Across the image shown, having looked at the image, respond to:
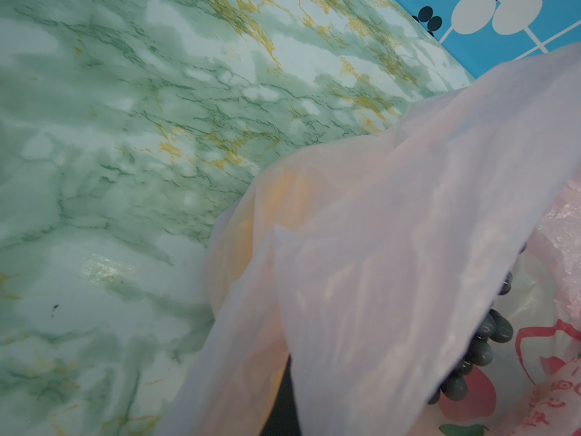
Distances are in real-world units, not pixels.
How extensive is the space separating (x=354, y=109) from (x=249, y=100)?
0.108 meters

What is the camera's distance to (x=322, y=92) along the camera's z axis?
0.734 feet

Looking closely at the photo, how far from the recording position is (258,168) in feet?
0.595

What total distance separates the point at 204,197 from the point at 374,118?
0.613 ft

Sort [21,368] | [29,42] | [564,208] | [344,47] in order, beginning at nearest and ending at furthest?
[21,368]
[29,42]
[564,208]
[344,47]

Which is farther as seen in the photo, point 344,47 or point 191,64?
point 344,47

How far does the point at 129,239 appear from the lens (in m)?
0.142

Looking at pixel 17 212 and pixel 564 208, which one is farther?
pixel 564 208

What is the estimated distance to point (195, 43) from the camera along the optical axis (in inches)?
7.15

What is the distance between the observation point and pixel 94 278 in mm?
133

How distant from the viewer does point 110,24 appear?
0.160m

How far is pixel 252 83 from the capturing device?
0.195 meters

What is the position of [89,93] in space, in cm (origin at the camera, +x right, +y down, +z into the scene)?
(-11.9, -6.9, 14.8)

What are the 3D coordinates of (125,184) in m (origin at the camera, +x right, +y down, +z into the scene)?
(-0.095, -0.019, 0.146)

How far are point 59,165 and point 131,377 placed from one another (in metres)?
0.110

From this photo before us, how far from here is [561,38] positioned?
326 mm

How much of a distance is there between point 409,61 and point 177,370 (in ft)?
1.231
